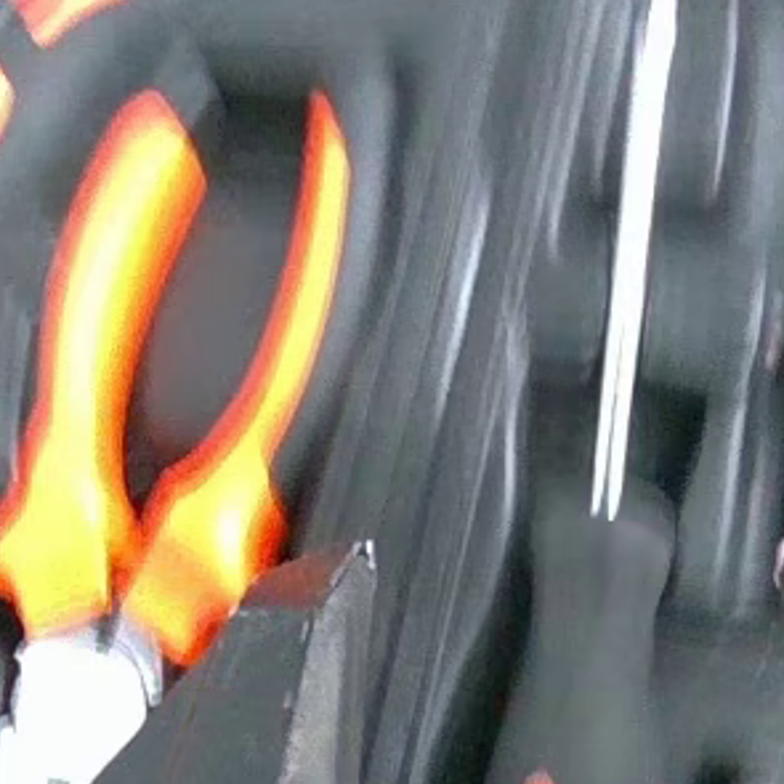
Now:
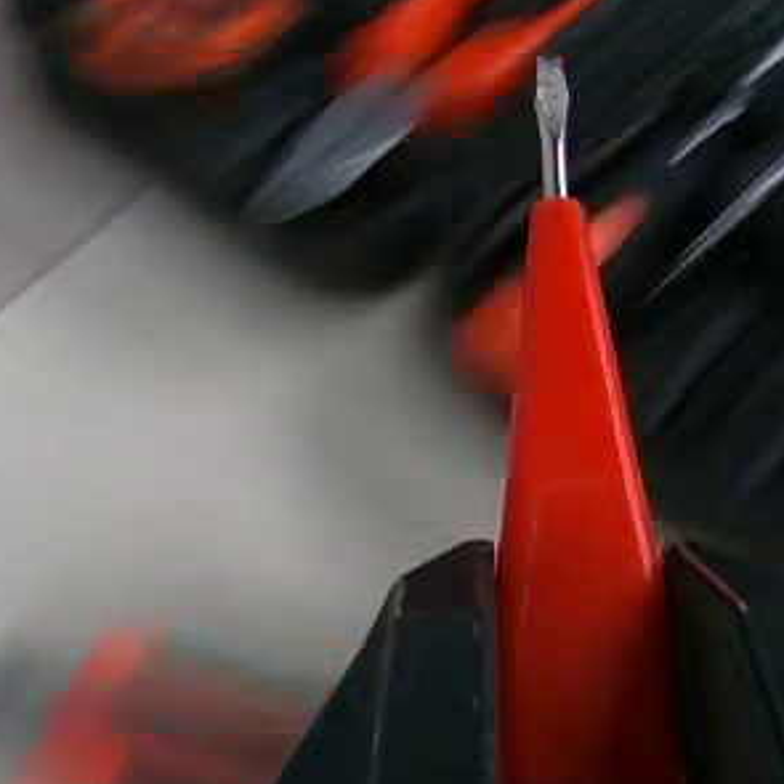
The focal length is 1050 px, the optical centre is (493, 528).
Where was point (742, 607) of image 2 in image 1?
on the gripper
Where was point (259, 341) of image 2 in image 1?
out of view
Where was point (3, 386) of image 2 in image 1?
out of view
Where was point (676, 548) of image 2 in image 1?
on the gripper
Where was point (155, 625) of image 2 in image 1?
out of view
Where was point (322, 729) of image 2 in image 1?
on the gripper
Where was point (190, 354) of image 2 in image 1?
out of view
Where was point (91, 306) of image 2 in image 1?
out of view
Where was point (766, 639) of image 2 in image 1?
on the gripper
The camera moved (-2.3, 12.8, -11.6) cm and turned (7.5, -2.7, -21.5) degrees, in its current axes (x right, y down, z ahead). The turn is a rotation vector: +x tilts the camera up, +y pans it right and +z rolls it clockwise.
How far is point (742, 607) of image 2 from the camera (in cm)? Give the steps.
In image 1: it moves with the camera, so can't triangulate
Estimated depth ≈ 7.7 cm
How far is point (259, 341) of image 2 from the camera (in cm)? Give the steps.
In image 1: out of view, so can't triangulate
Estimated depth ≈ 22.9 cm
